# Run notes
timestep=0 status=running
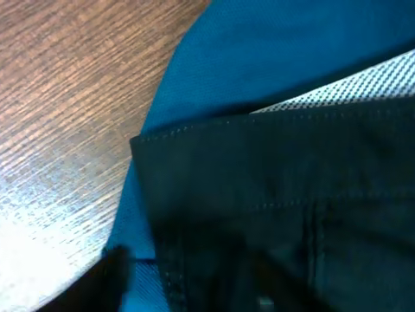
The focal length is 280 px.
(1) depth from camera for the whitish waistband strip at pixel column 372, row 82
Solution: Approximately 9.9cm.
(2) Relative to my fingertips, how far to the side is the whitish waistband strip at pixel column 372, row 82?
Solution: 6.5cm right.
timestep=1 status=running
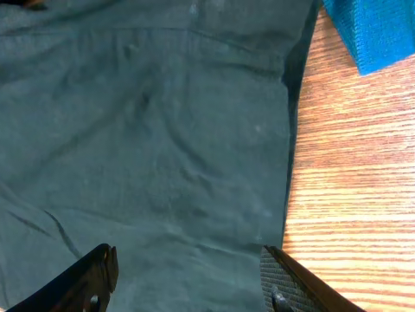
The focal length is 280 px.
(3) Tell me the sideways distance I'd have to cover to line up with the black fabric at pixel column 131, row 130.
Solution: 3.6cm left.
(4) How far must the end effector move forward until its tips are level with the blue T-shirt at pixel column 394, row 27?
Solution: Approximately 4.5cm.
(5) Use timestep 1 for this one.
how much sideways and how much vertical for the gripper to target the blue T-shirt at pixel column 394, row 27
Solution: 7.8cm right, 7.1cm up.
